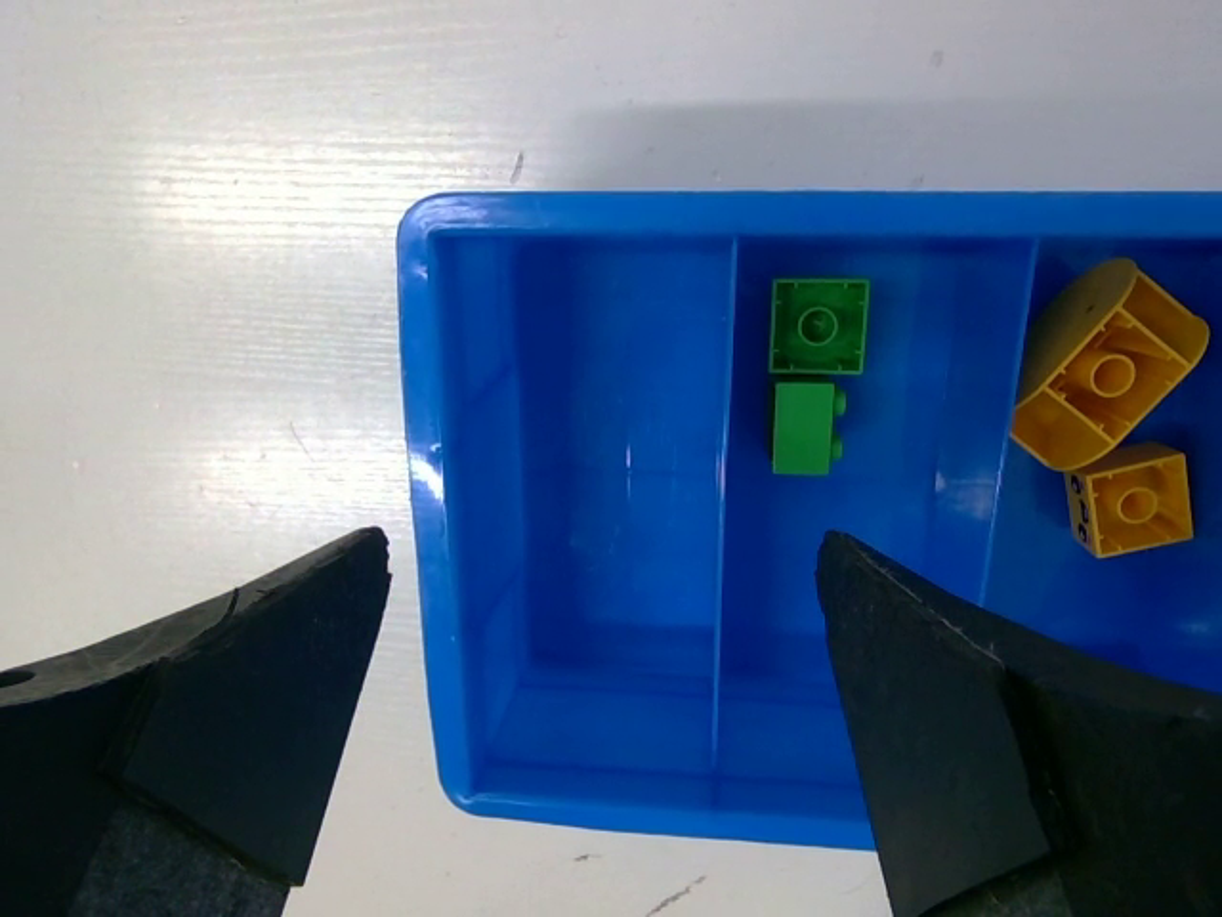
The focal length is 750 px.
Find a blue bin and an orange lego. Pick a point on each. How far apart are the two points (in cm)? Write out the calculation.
Blue bin: at (625, 654), depth ~ 31.9 cm
Orange lego: at (1114, 342), depth ~ 23.2 cm
Offset across the image ~ 19.4 cm
Depth offset = 31.9 - 23.2 = 8.7 cm
Total distance = sqrt(offset across the image**2 + depth offset**2) = sqrt(19.4**2 + 8.7**2) = 21.3 cm
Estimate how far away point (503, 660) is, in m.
0.287
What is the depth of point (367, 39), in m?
0.266
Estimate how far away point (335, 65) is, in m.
0.269
